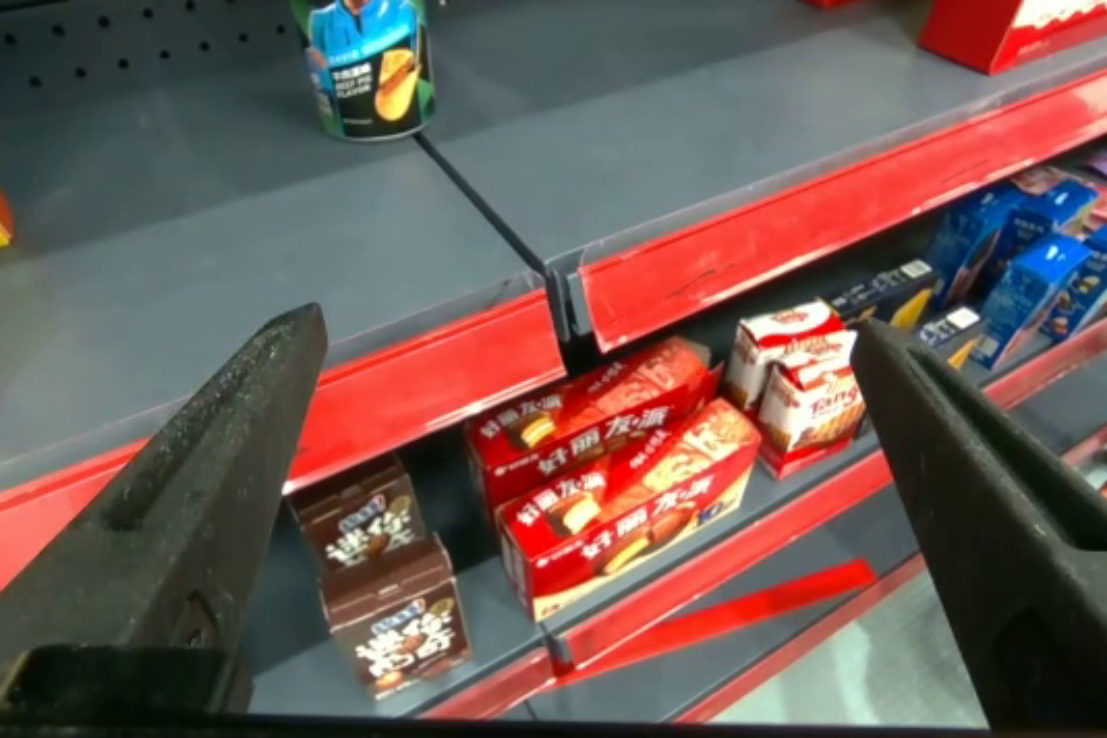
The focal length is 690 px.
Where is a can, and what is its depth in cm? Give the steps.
Position in the image: (365, 32)
Endpoints: (308, 69), (430, 57)
Span in the image = sqrt((430 - 308)**2 + (69 - 57)**2) = 123 px
Physical span ~ 6.3 cm
Distance from the camera = focal length * physical span / span in the image = 690 * 6.3 / 123 = 35.3 cm
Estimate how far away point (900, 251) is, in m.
0.834
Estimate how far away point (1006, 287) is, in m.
0.757
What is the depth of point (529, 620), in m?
0.614
